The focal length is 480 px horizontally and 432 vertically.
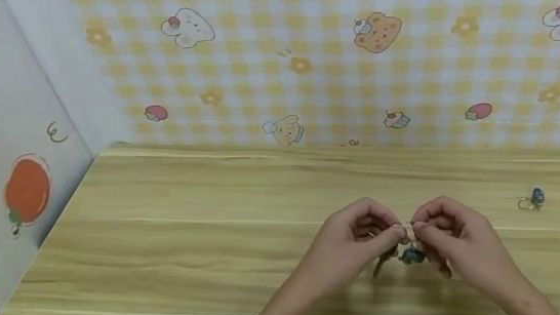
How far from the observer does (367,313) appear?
2.013 ft

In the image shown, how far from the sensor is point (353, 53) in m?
0.641

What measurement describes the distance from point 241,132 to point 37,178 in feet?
0.985

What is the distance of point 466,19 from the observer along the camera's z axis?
1.926 ft

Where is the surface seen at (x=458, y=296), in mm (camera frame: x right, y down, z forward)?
(218, 184, 610)

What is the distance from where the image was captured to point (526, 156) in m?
0.744

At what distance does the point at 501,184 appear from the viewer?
0.710m

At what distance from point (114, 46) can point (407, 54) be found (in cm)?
41.7

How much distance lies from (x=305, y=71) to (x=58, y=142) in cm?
40.1

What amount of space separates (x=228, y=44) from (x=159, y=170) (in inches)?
10.82

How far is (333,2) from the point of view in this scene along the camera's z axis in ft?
1.900

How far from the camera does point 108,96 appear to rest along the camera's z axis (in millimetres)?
770

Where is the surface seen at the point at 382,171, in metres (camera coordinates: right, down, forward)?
(0.161, 0.023, 0.756)

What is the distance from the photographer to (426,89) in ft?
2.239

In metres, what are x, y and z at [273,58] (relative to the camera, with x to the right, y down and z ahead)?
(-0.010, -0.154, 0.668)

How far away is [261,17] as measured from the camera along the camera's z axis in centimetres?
61.5
